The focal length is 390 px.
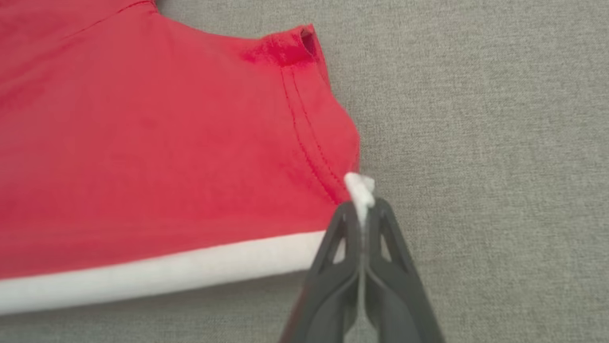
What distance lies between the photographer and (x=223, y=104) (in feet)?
0.666

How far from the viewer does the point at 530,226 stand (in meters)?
0.154

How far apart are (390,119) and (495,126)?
4.9 cm

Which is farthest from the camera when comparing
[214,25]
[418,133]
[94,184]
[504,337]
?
[214,25]

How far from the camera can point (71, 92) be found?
22.9 cm

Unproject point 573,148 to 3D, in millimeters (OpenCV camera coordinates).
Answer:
(120, -10, 162)

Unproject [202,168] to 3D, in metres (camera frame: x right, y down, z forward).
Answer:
(-0.048, -0.001, 0.194)

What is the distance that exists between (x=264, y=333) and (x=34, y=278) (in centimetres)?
11.0

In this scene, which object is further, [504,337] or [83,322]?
[83,322]

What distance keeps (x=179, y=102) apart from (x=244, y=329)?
11.7cm

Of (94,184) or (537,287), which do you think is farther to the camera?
(94,184)

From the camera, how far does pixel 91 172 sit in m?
0.206

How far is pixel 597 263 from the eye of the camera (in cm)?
14.3

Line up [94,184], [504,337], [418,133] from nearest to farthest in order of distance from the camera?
[504,337] → [418,133] → [94,184]

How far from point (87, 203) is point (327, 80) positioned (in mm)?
130

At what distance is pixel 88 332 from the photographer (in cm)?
18.4

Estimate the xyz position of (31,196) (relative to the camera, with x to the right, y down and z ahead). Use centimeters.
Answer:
(-13.3, 1.2, 20.8)

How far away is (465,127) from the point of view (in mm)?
176

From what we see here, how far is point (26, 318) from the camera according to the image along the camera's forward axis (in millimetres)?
199

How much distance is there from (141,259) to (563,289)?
0.178 meters

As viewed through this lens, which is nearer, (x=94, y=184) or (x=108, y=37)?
(x=94, y=184)

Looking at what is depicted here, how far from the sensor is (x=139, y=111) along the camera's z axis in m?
0.214

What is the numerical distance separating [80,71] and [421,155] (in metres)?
0.193
